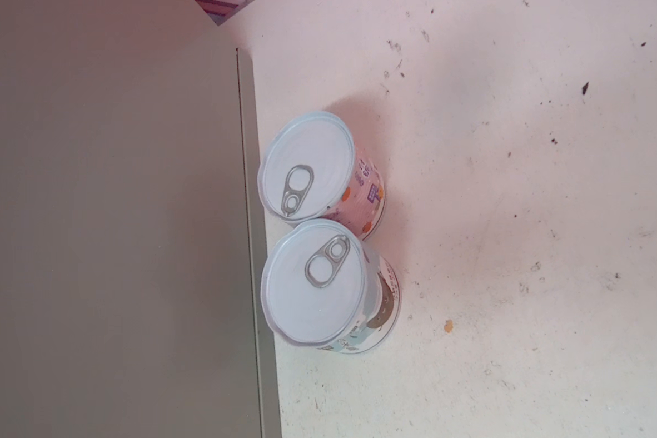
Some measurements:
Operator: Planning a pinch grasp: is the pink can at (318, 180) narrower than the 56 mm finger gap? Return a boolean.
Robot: false
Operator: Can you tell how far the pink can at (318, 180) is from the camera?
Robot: It's 9.7 in away.
